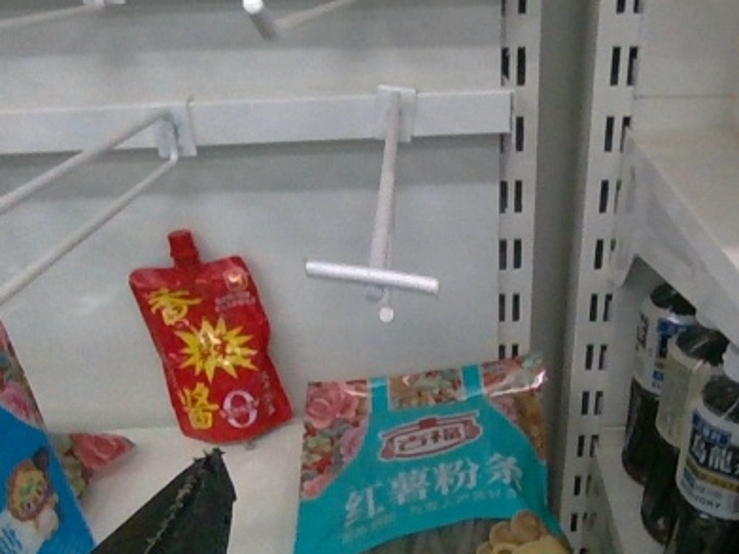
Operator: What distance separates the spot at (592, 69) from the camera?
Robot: 52.8 cm
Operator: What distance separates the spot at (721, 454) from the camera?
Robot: 42.6 cm
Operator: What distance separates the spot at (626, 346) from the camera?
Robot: 62.1 cm
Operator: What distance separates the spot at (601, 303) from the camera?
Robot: 61.0 cm
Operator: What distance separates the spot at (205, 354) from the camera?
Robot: 60.6 cm
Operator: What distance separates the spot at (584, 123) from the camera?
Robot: 55.5 cm
